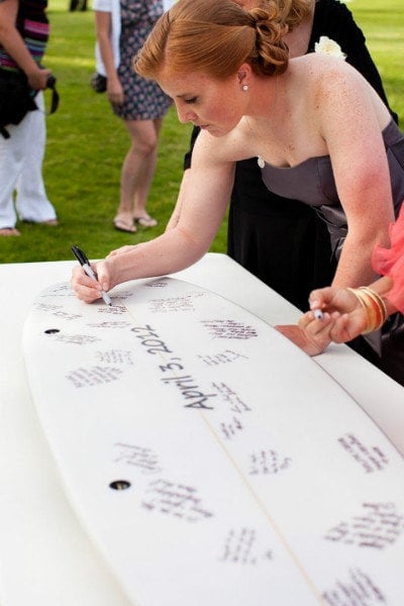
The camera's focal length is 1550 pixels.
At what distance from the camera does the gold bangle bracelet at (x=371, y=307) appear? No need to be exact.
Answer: I'd estimate 2.5 m.
